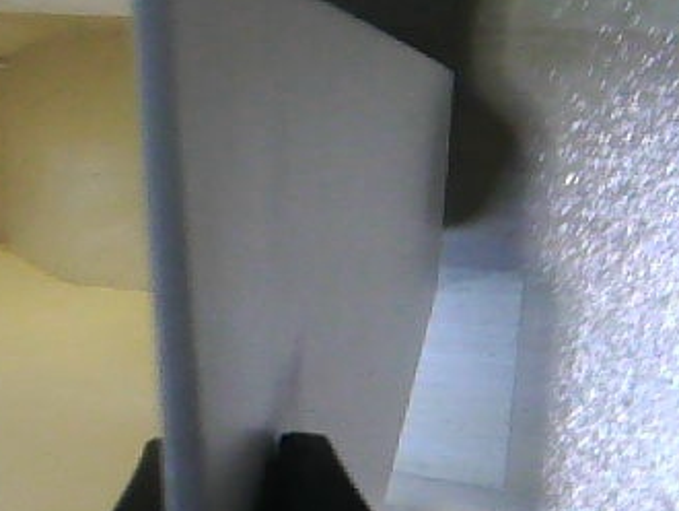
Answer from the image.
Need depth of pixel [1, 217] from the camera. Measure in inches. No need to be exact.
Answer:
24 in
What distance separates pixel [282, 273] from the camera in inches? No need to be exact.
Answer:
5 in
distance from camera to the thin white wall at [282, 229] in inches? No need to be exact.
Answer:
5 in
